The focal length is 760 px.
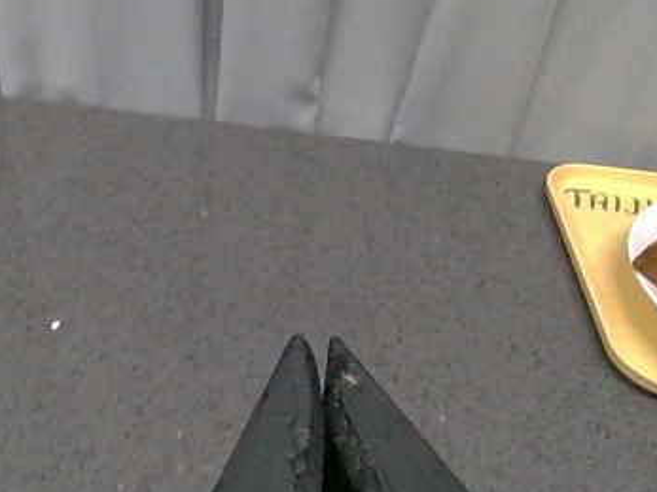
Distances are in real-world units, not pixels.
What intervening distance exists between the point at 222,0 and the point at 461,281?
271 millimetres

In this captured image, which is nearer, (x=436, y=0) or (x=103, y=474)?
(x=103, y=474)

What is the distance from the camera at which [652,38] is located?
558mm

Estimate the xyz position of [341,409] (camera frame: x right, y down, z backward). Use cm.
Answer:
(0.1, 1.8, -8.3)

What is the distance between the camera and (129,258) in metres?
0.466

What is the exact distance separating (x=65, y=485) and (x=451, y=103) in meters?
0.401

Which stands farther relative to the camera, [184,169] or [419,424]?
[184,169]

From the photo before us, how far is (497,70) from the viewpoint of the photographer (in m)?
0.572

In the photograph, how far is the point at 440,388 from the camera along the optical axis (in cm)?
41.7

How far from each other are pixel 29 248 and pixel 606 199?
41.2 centimetres

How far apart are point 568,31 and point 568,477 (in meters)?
0.324

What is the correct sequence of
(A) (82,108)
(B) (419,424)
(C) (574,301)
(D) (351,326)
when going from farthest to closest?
1. (A) (82,108)
2. (C) (574,301)
3. (D) (351,326)
4. (B) (419,424)

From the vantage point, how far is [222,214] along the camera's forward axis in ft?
1.696

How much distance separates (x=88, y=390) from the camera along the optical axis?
0.377m

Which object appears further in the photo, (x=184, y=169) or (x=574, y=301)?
(x=184, y=169)

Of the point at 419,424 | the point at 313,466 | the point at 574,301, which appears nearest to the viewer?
the point at 313,466

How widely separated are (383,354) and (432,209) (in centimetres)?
15.9

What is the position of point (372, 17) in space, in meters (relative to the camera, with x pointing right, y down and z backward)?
(0.031, -0.167, -0.557)

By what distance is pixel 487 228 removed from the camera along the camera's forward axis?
54.5cm

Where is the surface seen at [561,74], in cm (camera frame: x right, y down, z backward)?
(17.1, -12.7, -58.0)

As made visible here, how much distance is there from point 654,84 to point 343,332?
31.7cm

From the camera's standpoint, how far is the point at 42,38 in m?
0.575

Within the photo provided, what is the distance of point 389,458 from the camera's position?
0.076 metres
